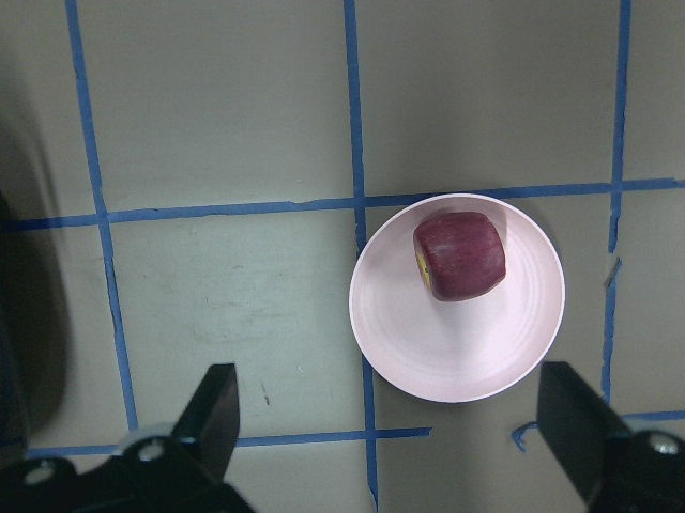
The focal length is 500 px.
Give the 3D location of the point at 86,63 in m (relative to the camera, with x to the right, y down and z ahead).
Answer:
(-0.231, -0.166, 0.434)

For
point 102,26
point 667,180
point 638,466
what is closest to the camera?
point 638,466

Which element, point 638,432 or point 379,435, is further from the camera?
point 379,435

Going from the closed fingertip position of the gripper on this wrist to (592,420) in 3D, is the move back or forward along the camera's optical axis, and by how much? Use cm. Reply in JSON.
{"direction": "back", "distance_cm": 4.7}

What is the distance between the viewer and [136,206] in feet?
1.505

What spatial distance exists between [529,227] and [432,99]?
141 mm

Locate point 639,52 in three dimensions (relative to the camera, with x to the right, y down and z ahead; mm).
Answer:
(254, -178, 439)

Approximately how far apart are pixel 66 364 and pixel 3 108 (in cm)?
24.4

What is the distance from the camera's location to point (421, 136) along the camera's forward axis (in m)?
0.450

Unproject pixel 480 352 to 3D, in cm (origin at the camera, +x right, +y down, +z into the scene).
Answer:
(12.5, 9.5, 48.5)

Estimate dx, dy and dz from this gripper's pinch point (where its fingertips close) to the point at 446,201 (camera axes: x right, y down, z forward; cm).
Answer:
(7.2, -8.5, 28.0)

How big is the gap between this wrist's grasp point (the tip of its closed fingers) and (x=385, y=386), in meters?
0.351

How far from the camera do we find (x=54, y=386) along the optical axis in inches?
19.34

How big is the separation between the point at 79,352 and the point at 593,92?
1.762ft

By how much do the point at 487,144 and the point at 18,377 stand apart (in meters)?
0.492

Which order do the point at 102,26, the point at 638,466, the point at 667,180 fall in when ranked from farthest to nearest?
1. the point at 667,180
2. the point at 102,26
3. the point at 638,466

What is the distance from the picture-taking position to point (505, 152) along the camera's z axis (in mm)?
454

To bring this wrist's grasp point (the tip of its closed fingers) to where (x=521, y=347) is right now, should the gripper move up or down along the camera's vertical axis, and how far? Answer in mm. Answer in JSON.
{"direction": "down", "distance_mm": 50}

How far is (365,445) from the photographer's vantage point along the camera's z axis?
509mm

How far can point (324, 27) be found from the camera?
432 millimetres

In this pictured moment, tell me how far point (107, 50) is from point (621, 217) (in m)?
0.486

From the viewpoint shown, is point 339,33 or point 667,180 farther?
point 667,180

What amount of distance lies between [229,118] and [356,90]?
116 mm

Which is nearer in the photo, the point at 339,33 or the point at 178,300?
the point at 339,33

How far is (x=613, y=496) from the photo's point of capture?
79mm

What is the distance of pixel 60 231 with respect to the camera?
0.461m

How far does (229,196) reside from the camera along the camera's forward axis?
1.503 feet
